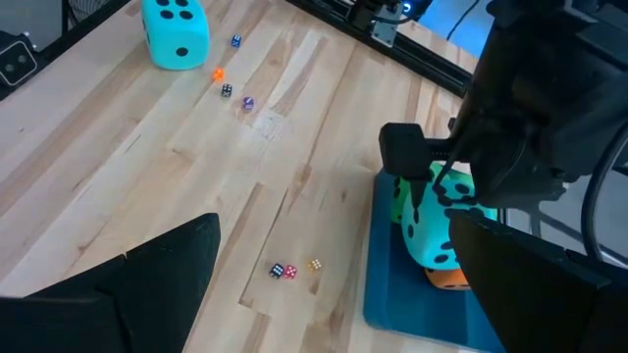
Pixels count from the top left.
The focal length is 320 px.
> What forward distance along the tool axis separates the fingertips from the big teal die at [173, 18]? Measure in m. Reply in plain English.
The fingertips would come level with the big teal die at [173, 18] after a forward move of 0.381 metres.
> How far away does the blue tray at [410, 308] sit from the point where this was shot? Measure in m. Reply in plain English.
Looking through the camera, the blue tray at [410, 308] is about 0.441 metres away.
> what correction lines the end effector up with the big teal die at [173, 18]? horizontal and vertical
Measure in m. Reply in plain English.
The horizontal and vertical correction to target the big teal die at [173, 18] is 0.201 metres to the left and 0.104 metres up.
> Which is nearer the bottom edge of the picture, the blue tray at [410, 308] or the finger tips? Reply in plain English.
The blue tray at [410, 308] is nearer the bottom of the picture than the finger tips.
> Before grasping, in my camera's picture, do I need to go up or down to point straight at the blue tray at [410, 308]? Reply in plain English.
In the wrist camera image, pointing straight at the blue tray at [410, 308] requires the gripper to move down.
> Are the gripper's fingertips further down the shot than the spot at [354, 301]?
No.
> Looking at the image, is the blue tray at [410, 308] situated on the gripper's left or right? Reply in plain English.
With respect to the fingers, the blue tray at [410, 308] is located on the right.
